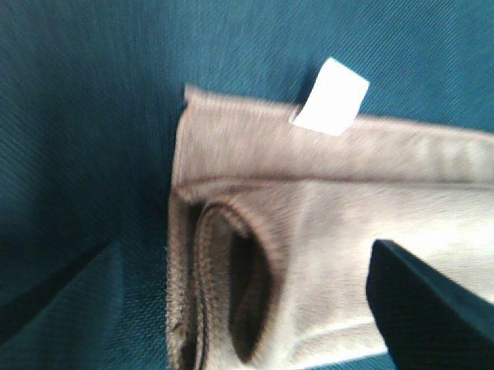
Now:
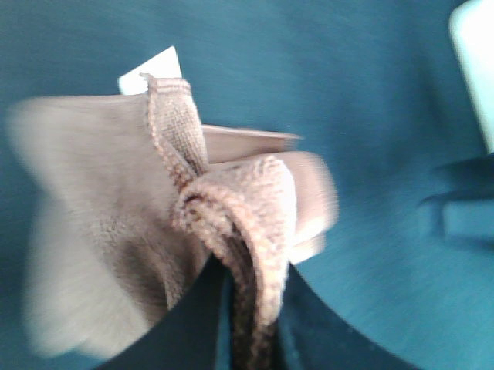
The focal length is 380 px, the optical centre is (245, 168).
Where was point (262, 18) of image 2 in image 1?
out of view
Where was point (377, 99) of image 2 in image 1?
out of view
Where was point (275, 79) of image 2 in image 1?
out of view
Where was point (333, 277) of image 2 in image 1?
out of view
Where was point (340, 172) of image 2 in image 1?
out of view
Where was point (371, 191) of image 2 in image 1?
out of view
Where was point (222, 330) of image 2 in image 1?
on the gripper
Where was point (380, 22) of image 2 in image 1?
out of view
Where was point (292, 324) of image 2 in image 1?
on the gripper
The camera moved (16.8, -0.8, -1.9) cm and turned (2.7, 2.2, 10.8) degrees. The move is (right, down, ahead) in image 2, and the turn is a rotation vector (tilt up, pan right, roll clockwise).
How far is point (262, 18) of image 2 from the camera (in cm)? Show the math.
In image 1: out of view, so can't triangulate
Estimated depth ≈ 31.1 cm
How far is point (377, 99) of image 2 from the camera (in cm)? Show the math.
In image 1: out of view, so can't triangulate
Estimated depth ≈ 36.0 cm
